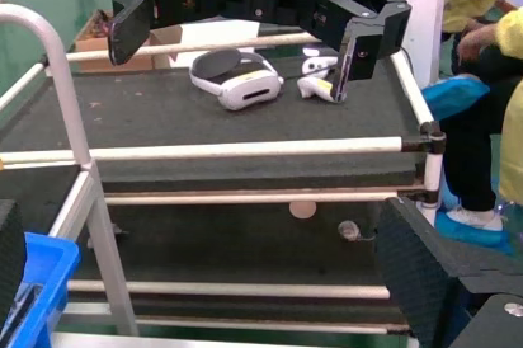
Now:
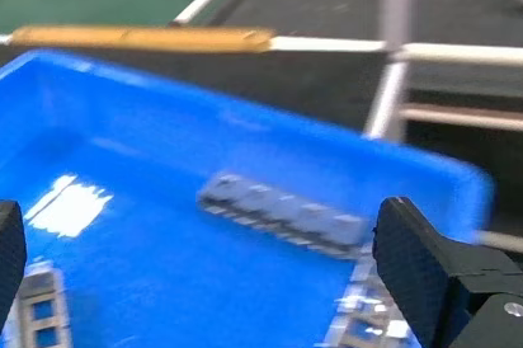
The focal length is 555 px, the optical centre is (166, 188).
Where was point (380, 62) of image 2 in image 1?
[75, 172]
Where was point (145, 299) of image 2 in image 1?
out of view
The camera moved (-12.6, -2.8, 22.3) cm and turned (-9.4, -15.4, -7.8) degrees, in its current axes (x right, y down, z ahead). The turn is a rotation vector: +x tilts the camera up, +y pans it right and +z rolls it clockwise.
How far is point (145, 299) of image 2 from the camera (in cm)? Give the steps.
Match in image 1: out of view, so can't triangulate
Depth by eye ≈ 35.2 cm
